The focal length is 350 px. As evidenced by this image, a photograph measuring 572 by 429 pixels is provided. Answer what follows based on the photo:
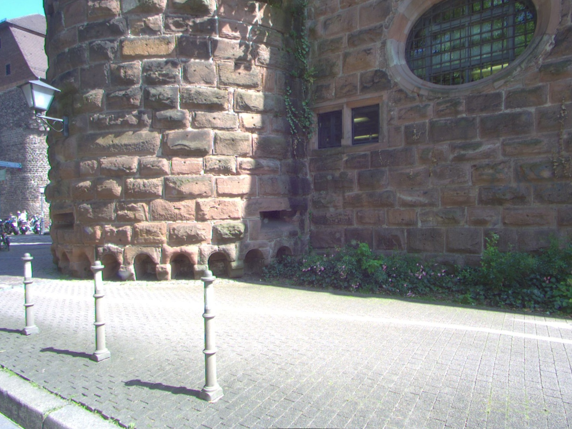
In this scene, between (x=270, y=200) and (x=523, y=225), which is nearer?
(x=523, y=225)

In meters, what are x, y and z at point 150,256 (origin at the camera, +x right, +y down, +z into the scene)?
(-2.74, 0.81, 7.21)

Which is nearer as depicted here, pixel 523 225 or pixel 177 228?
pixel 523 225

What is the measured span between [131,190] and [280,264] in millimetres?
3376

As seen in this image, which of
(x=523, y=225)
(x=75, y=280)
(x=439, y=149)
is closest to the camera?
(x=523, y=225)

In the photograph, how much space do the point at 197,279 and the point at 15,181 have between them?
4028 cm

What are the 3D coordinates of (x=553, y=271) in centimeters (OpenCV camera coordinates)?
(389, 80, 493)

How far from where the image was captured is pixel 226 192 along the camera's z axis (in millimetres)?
7010

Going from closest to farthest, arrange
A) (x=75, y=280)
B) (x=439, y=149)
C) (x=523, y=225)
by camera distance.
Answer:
(x=523, y=225), (x=439, y=149), (x=75, y=280)

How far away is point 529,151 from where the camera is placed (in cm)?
574

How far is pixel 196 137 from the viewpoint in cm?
688

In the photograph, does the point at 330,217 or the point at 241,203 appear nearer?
the point at 241,203

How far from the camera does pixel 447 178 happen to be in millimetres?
6477

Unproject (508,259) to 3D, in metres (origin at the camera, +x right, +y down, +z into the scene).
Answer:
(3.46, 0.67, 5.28)

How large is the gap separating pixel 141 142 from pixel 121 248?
6.61 feet

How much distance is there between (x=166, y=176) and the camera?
686 centimetres

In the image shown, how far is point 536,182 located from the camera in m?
5.74

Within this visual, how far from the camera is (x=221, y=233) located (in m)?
6.93

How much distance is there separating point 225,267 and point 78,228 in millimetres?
3055

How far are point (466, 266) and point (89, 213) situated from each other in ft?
23.9

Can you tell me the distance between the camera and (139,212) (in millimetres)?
6878

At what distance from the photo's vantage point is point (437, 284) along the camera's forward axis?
5797 mm

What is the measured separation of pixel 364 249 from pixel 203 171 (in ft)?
11.1
